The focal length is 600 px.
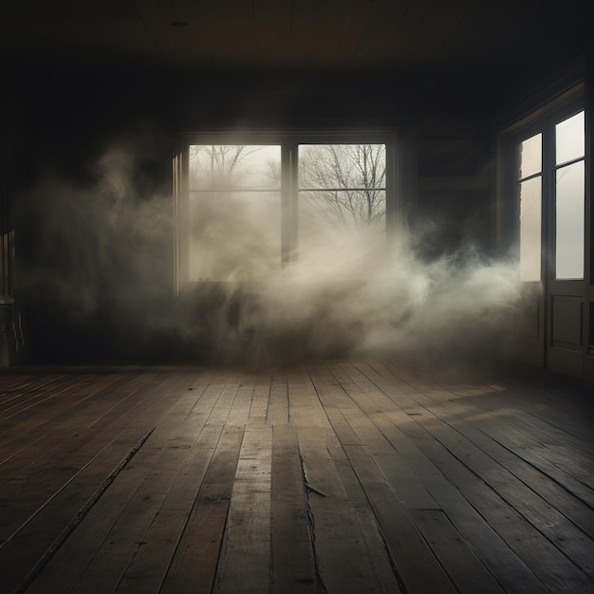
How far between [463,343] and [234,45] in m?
3.09

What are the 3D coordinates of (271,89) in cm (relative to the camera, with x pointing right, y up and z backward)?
(-22, 184, -529)

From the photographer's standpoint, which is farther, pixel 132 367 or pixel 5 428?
pixel 132 367

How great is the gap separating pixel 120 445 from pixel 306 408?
102 centimetres

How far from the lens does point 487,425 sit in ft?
8.52

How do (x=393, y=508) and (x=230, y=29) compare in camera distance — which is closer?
(x=393, y=508)

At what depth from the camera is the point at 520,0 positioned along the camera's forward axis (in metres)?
3.73

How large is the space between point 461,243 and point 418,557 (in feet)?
14.2

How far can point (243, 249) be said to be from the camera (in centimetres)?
541

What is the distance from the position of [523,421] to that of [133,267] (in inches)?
146

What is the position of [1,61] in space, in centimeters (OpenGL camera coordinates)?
(-238, 190, -479)

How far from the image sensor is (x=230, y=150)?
545 centimetres

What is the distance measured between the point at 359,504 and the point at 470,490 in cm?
35

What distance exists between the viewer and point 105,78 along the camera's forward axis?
5.19 metres

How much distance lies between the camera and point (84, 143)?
5234mm

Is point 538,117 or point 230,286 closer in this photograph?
point 538,117

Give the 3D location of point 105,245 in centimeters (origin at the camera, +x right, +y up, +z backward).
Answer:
(-170, 46, -529)

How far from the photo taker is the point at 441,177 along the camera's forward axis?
5.30 meters

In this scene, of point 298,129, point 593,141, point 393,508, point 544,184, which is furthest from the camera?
point 298,129

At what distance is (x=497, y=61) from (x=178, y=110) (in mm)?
2725

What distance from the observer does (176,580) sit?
1180mm

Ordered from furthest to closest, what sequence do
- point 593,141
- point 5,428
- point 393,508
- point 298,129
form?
point 298,129
point 593,141
point 5,428
point 393,508

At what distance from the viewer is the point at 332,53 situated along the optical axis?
4648 mm
